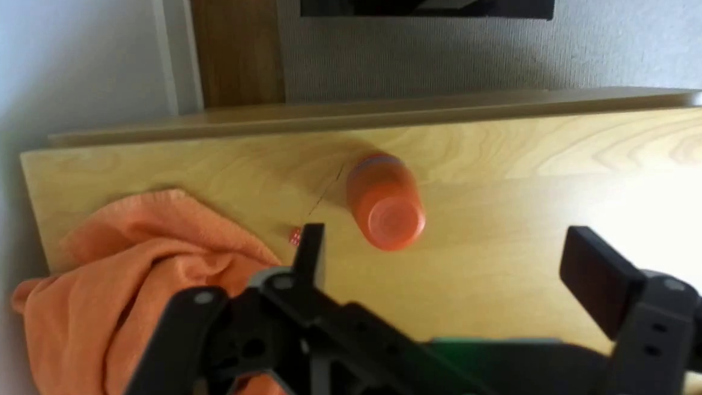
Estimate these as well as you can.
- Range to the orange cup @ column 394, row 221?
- Its depth is about 0.383m.
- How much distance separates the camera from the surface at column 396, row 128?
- Maybe 0.479m.
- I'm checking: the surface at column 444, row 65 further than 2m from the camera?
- No
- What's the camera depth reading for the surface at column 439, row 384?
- Somewhere near 0.073m.
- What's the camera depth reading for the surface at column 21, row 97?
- About 0.563m.
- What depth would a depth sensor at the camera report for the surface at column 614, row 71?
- Estimated at 1.214m.
